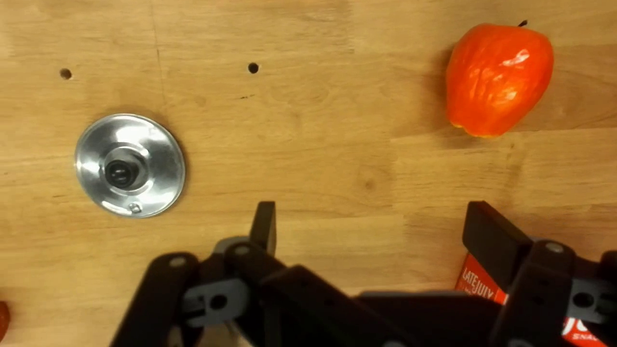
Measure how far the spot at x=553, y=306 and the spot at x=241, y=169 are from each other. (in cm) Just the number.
27.3
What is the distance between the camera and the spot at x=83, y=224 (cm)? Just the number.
32.8
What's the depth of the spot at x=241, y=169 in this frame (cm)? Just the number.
32.5
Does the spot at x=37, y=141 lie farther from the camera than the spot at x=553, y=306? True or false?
true
